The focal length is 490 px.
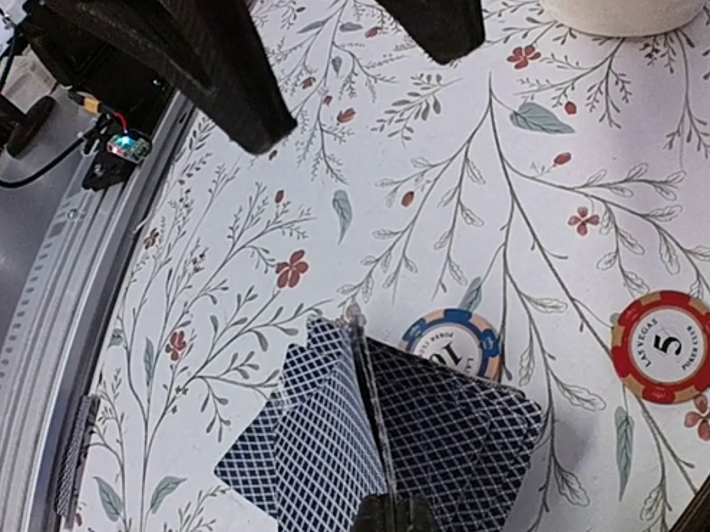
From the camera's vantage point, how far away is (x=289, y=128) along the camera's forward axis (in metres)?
0.08

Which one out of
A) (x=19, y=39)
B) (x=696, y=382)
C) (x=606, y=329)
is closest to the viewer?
(x=696, y=382)

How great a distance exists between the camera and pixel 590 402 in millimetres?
143

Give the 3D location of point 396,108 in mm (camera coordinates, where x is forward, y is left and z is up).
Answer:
(255, -22, 85)

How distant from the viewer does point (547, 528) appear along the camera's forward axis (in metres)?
0.13

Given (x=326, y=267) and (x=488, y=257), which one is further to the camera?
(x=326, y=267)

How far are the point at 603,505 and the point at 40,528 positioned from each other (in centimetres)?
32.1

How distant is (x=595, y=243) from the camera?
16.8 cm

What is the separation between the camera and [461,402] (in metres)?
0.14

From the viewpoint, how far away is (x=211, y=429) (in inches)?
8.26

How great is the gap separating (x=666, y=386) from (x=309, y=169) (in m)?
0.20

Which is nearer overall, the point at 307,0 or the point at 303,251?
the point at 303,251

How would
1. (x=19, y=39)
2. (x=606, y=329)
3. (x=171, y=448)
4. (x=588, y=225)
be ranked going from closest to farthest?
1. (x=606, y=329)
2. (x=588, y=225)
3. (x=171, y=448)
4. (x=19, y=39)

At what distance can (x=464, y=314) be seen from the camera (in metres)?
0.18

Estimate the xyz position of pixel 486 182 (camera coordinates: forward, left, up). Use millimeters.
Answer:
(204, -57, 36)

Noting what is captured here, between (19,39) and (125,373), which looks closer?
(125,373)

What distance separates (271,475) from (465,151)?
0.16 metres

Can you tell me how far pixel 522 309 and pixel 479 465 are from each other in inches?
2.54

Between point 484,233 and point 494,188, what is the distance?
0.02 m

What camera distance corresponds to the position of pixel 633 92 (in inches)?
7.48

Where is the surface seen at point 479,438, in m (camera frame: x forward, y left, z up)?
(0.131, -0.035, -0.049)

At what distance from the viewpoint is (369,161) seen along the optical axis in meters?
0.24

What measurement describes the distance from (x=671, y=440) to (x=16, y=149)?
2.723 ft
